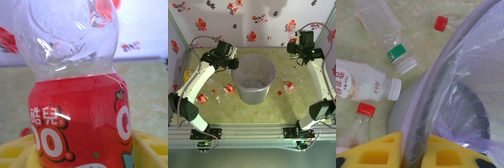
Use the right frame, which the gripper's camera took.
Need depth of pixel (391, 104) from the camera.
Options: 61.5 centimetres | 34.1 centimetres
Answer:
34.1 centimetres
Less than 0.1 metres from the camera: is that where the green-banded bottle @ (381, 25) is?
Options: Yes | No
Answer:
No
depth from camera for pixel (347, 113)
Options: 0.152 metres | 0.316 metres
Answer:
0.316 metres
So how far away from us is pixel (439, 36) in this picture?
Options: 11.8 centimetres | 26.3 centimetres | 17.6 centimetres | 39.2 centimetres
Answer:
39.2 centimetres
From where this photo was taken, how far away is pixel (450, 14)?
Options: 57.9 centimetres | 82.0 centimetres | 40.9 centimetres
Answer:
40.9 centimetres
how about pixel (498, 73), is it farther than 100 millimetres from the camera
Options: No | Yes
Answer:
Yes
